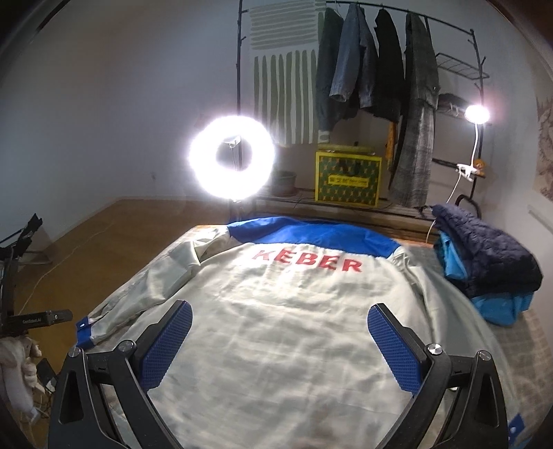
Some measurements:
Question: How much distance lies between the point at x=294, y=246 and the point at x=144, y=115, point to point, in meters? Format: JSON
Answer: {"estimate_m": 2.327}

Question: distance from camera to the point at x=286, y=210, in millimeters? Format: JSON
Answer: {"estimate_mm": 1249}

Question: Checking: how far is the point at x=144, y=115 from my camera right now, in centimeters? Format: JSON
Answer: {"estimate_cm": 171.7}

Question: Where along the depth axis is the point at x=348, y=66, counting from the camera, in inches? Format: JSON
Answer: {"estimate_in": 23.8}

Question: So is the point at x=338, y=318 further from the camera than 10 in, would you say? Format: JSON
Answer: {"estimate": true}

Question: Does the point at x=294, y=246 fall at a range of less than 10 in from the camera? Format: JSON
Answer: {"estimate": false}

